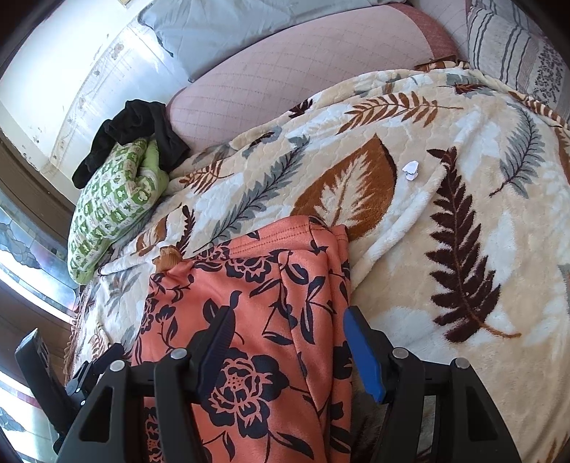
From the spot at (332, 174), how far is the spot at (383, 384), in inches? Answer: About 9.7 inches.
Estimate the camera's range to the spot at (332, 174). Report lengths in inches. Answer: The camera is 10.6 inches from the spot at (332, 174).
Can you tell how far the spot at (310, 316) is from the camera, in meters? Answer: The camera is 0.142 meters from the spot at (310, 316).
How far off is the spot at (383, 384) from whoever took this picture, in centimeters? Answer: 5.7 centimeters, roughly.
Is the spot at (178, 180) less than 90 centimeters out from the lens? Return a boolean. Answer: True
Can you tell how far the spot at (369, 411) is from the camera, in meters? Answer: 0.109 meters.
